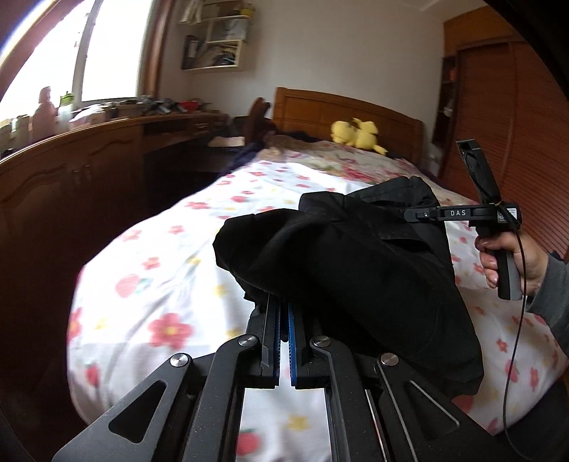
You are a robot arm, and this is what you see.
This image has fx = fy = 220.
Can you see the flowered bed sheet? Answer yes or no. yes
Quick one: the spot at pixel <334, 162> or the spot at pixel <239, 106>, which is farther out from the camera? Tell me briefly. The spot at pixel <239, 106> is further.
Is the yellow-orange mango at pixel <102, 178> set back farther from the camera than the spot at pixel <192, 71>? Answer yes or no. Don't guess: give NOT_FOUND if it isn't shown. NOT_FOUND
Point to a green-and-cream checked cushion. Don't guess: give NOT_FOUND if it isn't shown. NOT_FOUND
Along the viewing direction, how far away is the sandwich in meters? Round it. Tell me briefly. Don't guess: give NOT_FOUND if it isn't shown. NOT_FOUND
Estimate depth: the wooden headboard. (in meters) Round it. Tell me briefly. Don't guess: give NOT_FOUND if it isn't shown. About 1.6 m from the camera.
